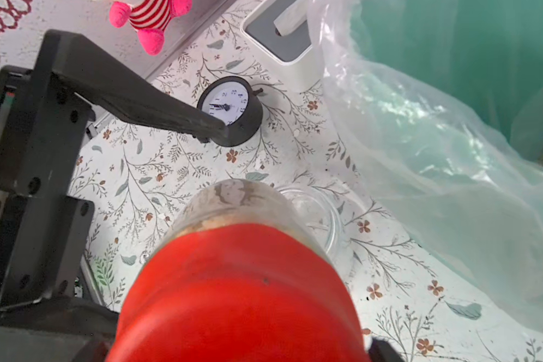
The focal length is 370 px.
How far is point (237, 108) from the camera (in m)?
0.498
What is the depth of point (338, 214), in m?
0.414
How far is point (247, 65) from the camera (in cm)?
57.2
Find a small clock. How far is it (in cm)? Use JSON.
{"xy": [229, 101], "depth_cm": 51.3}
